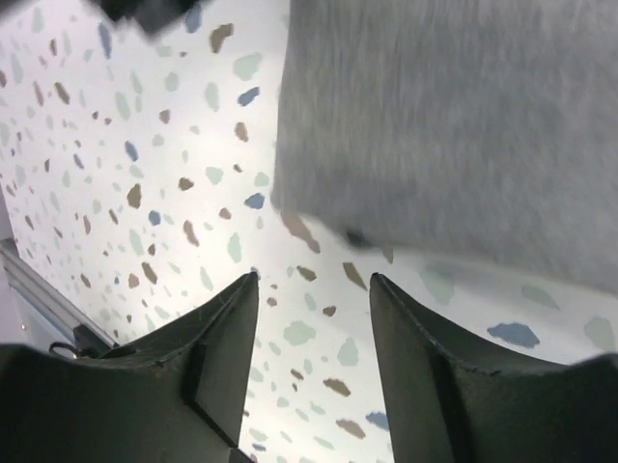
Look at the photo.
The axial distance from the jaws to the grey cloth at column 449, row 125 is 4.6 cm.
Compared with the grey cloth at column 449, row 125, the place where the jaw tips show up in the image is lower.
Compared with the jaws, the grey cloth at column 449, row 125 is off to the right.
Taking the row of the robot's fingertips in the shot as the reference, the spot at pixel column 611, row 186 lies above it.
